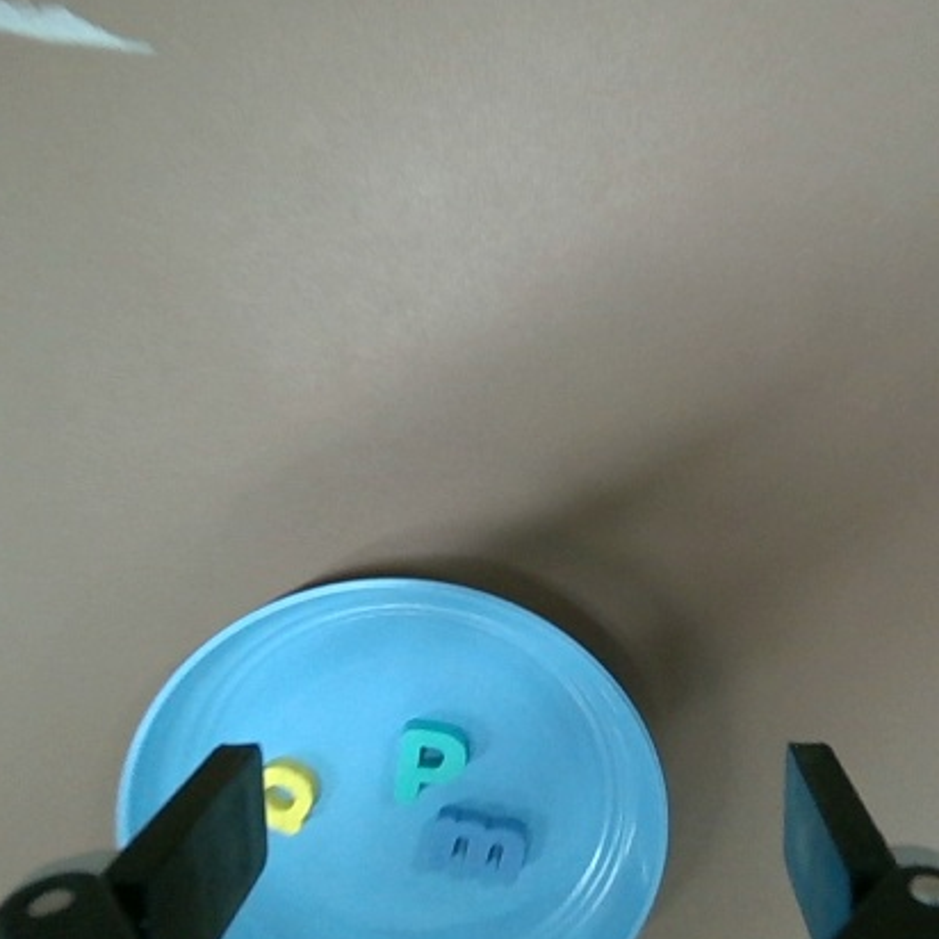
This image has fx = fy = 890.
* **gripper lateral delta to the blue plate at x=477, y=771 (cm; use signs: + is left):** +3.1
